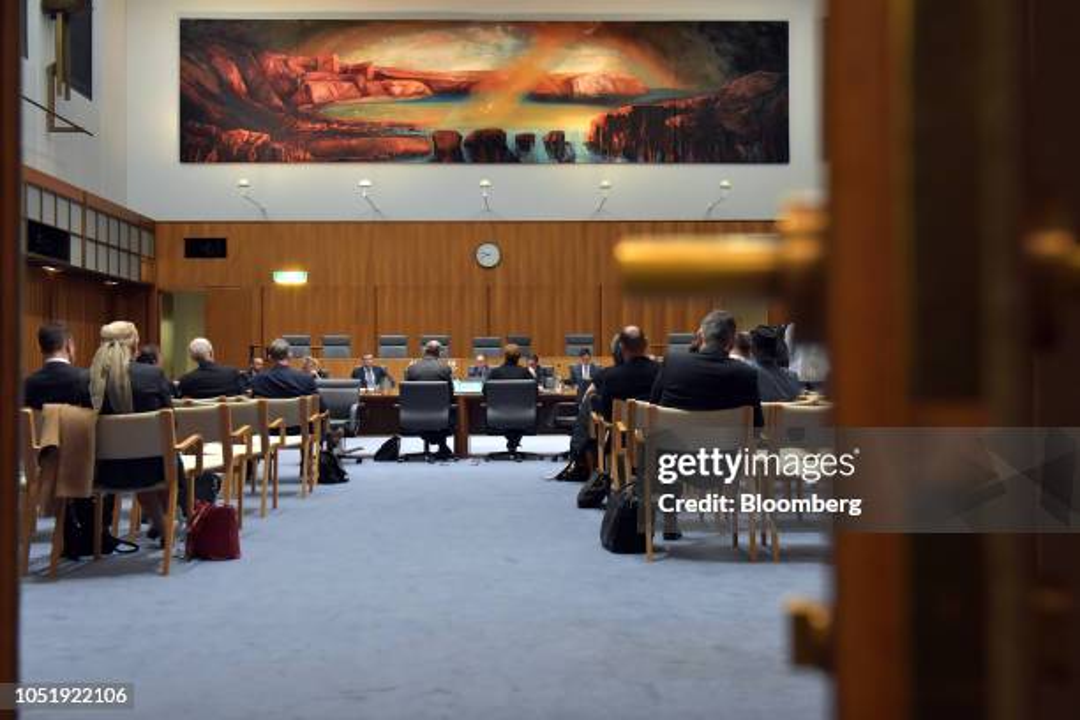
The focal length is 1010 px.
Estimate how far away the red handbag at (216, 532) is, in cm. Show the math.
Opposite edges: (212, 504), (212, 561)
Actual size: about 28.0 cm
Size in pixels = 561 - 504 = 57 px
Distance = focal length * actual size / size in pixels = 1010 * 28.0 / 57 = 496.1 cm
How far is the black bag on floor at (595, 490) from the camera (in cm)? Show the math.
Opposite edges: (603, 472), (585, 509)
Actual size: about 27.6 cm
Size in pixels = sqrt((603 - 585)^2 + (509 - 472)^2) = 41 px
Distance = focal length * actual size / size in pixels = 1010 * 27.6 / 41 = 679.9 cm
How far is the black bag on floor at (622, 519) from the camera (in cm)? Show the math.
Opposite edges: (622, 486), (628, 554)
Actual size: about 34.0 cm
Size in pixels = sqrt((628 - 622)^2 + (554 - 486)^2) = 68 px
Distance = focal length * actual size / size in pixels = 1010 * 34.0 / 68 = 505.0 cm
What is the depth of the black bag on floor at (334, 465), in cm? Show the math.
Opposite edges: (331, 450), (331, 484)
Actual size: about 28.5 cm
Size in pixels = 484 - 450 = 34 px
Distance = focal length * actual size / size in pixels = 1010 * 28.5 / 34 = 846.6 cm
